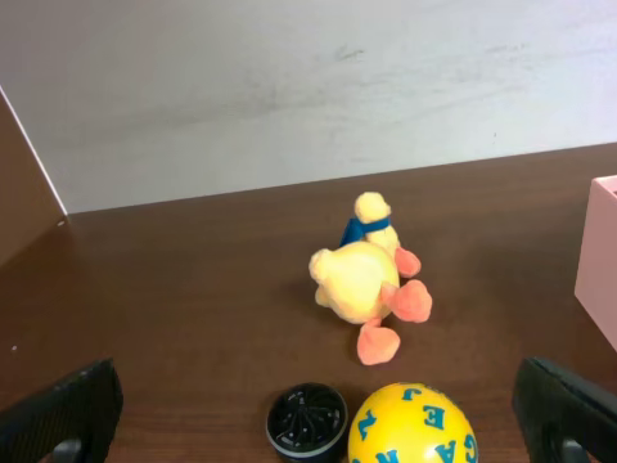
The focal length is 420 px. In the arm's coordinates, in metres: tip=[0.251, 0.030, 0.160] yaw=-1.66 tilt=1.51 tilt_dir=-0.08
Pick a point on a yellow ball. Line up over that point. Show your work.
Yellow ball: pixel (411, 428)
Spot straight below the gripper: below the image
Offset right in the image ≈ 0.026 m
Offset up in the image ≈ 0.067 m
Image right, in the arm's axes = (cos(yaw), sin(yaw)) = (cos(-1.66), sin(-1.66)) = (-0.089, -0.996)
Image up, in the arm's axes = (-sin(yaw), cos(yaw)) = (0.996, -0.089)
Move = offset right × image right + offset up × image up = 0.026 × (-0.089, -0.996) + 0.067 × (0.996, -0.089) = (0.064, -0.032) m
Goal = tip + move = (0.251, 0.030) + (0.064, -0.032) = (0.315, -0.002) m
Distance to move = √(0.064² + (-0.032)²) = 0.072 m
Lined up already (within 0.02 m)? 0.072 ≥ 0.02, so no
